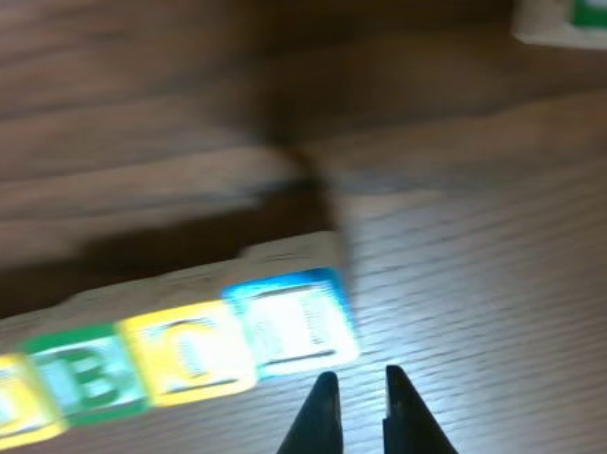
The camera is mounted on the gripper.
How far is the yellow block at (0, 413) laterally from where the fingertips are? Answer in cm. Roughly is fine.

left: 10

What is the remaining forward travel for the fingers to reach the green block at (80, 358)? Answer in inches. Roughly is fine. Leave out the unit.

1

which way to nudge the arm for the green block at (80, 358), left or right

left

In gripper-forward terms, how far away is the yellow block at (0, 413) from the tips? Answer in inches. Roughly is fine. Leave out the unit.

1

